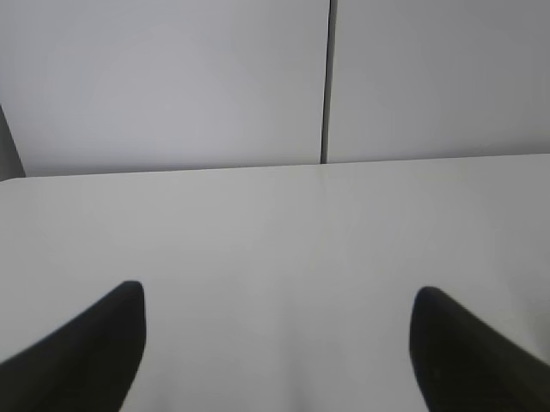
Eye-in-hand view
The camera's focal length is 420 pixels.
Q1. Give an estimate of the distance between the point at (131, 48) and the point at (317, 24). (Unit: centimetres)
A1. 22.3 centimeters

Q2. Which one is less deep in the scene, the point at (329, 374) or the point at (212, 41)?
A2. the point at (329, 374)

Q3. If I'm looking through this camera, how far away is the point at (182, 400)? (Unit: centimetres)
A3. 28.5 centimeters

